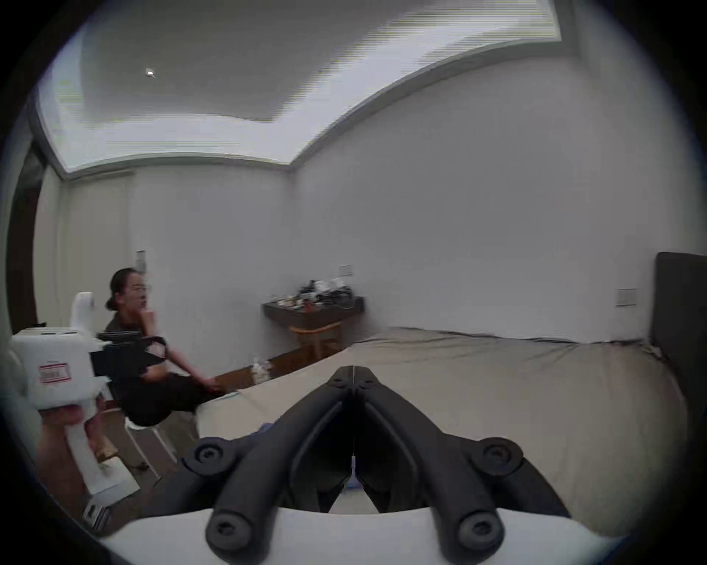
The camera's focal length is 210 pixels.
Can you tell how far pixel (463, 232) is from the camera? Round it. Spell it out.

One hundred seventeen centimetres.

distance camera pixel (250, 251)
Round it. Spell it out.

Two hundred seven centimetres.

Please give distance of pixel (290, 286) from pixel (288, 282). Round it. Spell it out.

Five centimetres.

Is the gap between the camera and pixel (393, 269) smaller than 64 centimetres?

No.

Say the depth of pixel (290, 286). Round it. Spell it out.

Two hundred thirty-six centimetres.

